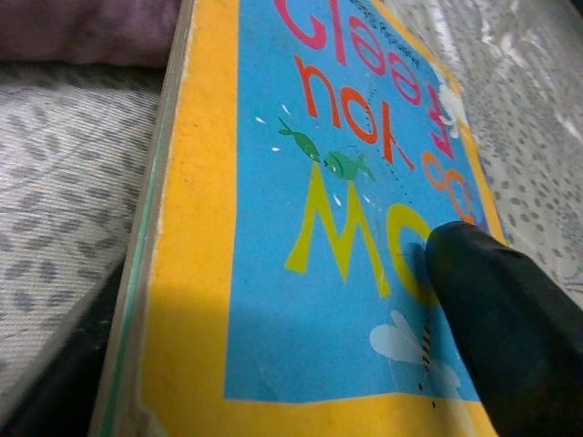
Q: Which has the larger distance to the camera, the blue cover near (319, 228) or pixel (352, 26)?
A: Pixel (352, 26)
Q: Camera distance of pixel (340, 187)?
A: 3.7 inches
Q: Ranking pixel (95, 108) and pixel (282, 409) by distance from the camera, which comes out farther?
A: Pixel (95, 108)
Q: Could you check which is nearer to the camera, pixel (322, 149) or pixel (178, 392)?
A: Pixel (178, 392)
Q: Depth to pixel (373, 111), please.
A: 5.0 inches
